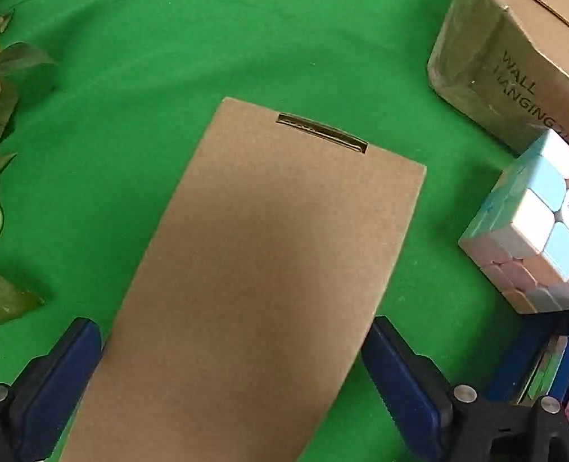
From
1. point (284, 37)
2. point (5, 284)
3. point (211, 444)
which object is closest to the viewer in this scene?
point (211, 444)

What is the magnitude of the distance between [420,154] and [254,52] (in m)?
0.110

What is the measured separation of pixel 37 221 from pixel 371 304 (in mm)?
186

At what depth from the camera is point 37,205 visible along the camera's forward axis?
16.9 cm

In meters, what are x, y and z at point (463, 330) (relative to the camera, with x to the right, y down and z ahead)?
(0.090, 0.049, 0.152)

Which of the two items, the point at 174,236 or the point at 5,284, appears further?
the point at 5,284

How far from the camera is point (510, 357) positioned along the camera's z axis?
14.2cm

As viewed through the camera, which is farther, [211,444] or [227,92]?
[227,92]

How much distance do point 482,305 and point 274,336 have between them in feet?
0.395

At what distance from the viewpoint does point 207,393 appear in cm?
9.1

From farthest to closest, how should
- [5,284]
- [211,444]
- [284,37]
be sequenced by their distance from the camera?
1. [284,37]
2. [5,284]
3. [211,444]

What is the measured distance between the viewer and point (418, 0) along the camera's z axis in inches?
7.45

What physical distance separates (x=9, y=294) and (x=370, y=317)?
182mm

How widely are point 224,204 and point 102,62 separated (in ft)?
0.565

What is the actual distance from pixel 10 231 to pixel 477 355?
0.904 ft

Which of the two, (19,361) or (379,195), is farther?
(19,361)

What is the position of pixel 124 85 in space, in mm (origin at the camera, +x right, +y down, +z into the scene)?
(-96, -91, 184)

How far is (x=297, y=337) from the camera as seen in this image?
0.094 meters

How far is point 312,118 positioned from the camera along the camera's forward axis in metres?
0.174

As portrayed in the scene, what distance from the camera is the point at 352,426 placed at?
14.9cm

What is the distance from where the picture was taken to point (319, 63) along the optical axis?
181 millimetres

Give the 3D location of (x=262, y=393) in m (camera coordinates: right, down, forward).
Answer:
(-0.005, 0.046, 0.092)

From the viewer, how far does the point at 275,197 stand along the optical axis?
10.0cm
